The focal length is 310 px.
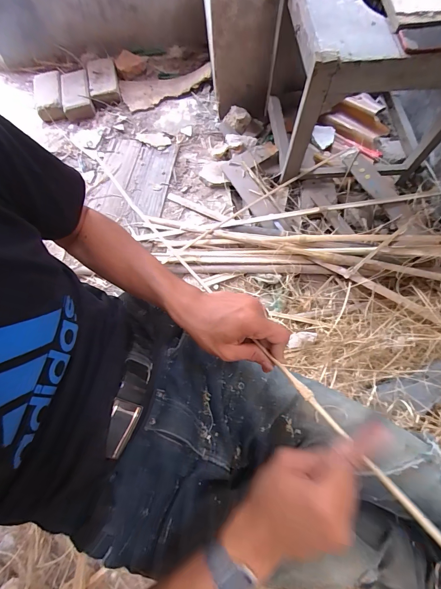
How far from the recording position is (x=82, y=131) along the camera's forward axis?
1187 millimetres

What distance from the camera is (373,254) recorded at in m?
0.87

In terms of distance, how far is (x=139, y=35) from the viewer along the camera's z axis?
4.134ft

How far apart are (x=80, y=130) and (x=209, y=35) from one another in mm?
578

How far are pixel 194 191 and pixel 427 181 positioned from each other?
2.513 feet

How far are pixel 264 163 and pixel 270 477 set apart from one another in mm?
970

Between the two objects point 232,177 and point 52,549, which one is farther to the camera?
point 232,177

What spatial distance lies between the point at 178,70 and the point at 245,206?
77.2 cm

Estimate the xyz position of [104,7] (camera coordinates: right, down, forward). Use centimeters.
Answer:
(-44.6, -110.2, 118.9)

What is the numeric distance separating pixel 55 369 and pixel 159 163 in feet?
3.12

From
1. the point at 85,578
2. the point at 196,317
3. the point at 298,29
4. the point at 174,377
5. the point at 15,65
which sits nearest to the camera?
the point at 196,317

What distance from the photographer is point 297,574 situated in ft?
1.49

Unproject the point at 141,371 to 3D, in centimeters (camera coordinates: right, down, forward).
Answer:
(-10.7, 10.4, 41.8)

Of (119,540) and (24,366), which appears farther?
(119,540)

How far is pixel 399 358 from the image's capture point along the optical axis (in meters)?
0.81

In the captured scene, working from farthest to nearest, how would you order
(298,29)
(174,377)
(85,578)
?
(298,29)
(85,578)
(174,377)

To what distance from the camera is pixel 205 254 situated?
3.076 ft

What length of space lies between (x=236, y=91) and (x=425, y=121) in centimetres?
67.8

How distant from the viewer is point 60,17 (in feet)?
4.17

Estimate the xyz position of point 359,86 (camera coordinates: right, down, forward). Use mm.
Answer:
(320, -479, 712)

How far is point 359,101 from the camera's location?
112.0 centimetres

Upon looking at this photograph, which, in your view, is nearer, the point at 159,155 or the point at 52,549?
the point at 52,549

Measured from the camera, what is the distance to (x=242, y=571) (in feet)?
0.91
